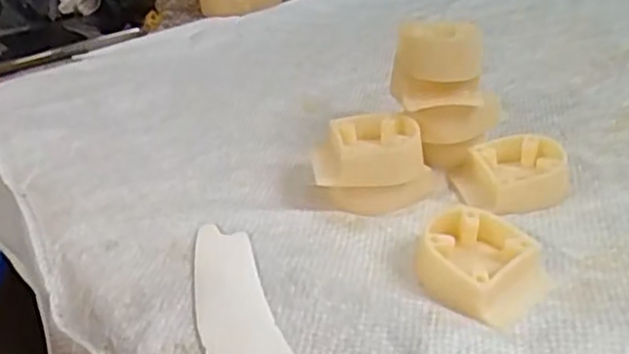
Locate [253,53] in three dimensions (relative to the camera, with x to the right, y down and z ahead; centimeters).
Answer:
(-5.4, -10.9, 57.7)

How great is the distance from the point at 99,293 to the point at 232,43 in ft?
1.069

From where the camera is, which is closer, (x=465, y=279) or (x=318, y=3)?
(x=465, y=279)

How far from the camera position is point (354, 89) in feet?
1.677

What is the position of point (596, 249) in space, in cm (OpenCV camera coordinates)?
(14.4, 3.7, 33.5)

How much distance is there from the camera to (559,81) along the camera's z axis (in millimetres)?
502

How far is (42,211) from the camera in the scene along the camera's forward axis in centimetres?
38.7

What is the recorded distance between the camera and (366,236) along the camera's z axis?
35.2cm

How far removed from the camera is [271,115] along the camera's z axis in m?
0.474

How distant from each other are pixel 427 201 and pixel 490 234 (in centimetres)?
5.2

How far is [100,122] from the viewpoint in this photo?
467 mm

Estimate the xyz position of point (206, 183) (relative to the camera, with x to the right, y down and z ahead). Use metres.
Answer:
(-0.065, 0.004, 0.393)

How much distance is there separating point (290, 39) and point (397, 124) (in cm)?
24.4

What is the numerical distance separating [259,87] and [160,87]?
0.259 ft

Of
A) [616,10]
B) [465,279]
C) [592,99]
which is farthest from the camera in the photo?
[616,10]

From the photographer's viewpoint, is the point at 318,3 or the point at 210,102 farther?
the point at 318,3

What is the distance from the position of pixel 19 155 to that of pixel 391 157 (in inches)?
9.83

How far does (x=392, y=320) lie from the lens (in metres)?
0.297

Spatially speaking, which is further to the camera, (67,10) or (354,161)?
(67,10)

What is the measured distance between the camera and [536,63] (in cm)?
53.5

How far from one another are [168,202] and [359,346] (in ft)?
0.492

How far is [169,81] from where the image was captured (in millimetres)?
532

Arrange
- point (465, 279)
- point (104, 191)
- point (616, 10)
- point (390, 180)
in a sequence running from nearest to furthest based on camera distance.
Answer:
point (465, 279)
point (390, 180)
point (104, 191)
point (616, 10)
